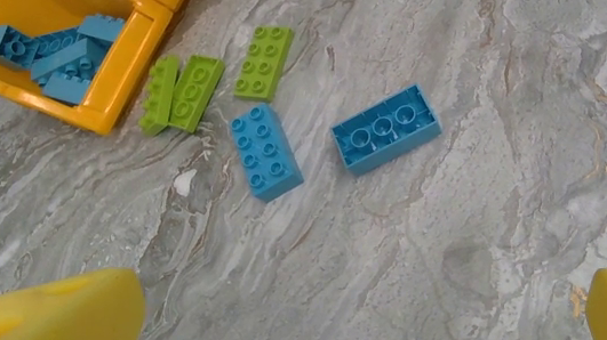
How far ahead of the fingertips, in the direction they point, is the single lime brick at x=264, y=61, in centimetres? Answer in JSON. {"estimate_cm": 26.8}
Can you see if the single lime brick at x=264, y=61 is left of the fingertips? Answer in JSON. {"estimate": true}
